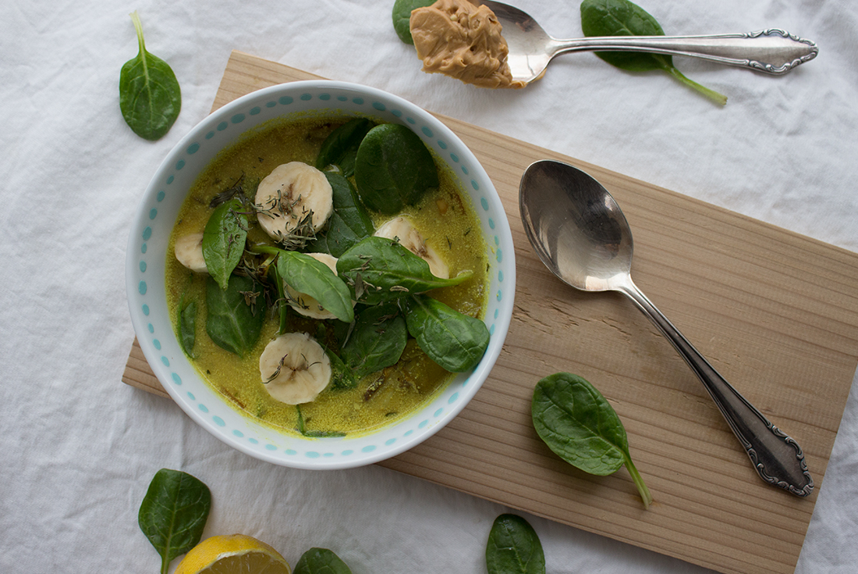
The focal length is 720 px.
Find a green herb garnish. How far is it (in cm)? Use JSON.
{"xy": [388, 272], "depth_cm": 28.3}
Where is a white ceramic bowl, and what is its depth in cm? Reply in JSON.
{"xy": [156, 256], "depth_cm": 30.2}
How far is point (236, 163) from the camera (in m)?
0.321
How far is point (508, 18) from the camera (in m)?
0.368
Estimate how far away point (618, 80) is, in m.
0.374
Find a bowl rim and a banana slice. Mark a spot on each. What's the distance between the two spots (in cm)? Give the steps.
Bowl rim: pixel (472, 376), depth: about 29.3 cm
Banana slice: pixel (293, 200), depth: about 31.1 cm
Gap across the image: about 10.6 cm
Depth gap = 31.1 - 29.3 = 1.8 cm
Total distance = sqrt(gap across the image^2 + depth gap^2) = sqrt(10.6^2 + 1.8^2) = 10.8 cm
